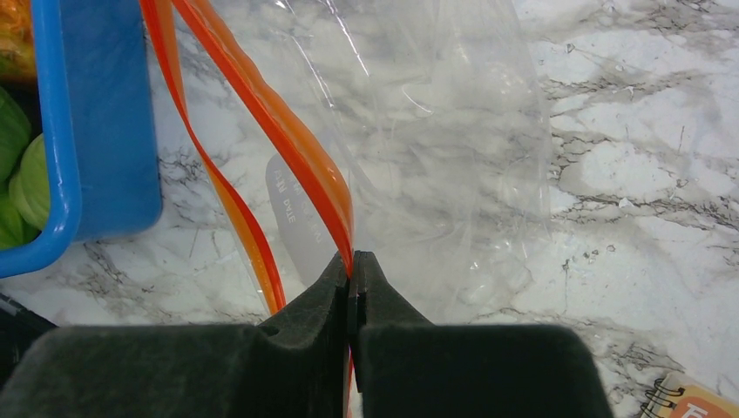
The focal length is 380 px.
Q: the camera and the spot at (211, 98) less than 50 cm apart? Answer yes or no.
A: Yes.
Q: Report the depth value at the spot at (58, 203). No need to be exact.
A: 24 cm.
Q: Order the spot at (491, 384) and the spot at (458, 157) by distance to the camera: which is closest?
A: The spot at (491, 384).
